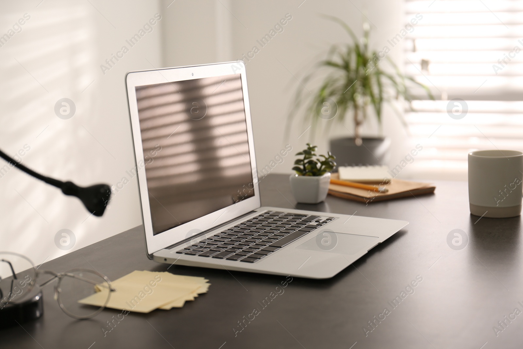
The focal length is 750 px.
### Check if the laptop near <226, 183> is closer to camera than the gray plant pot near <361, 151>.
Yes

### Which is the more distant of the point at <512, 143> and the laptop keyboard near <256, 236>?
The point at <512, 143>

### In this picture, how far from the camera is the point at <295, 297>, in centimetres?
79.8 cm

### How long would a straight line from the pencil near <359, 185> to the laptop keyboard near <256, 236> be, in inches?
12.0 in

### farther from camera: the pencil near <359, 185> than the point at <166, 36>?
No

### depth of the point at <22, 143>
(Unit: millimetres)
1592 mm

